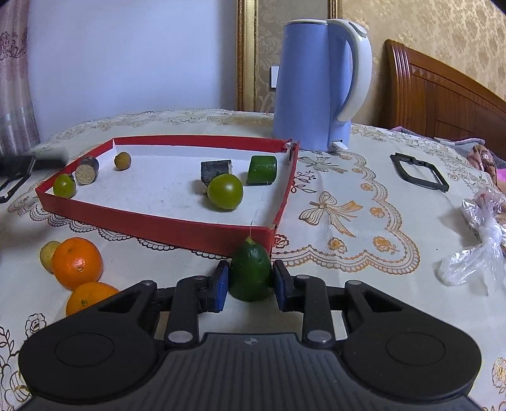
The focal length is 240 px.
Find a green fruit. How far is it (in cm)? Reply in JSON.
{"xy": [250, 266], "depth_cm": 12.8}
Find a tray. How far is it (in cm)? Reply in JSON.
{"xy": [155, 200], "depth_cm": 25.2}
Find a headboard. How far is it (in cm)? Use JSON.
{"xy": [435, 100], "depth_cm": 75.0}
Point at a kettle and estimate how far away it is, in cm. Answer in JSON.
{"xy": [324, 83], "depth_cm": 32.3}
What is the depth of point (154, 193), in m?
0.264
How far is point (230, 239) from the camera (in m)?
0.170
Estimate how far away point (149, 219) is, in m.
0.177
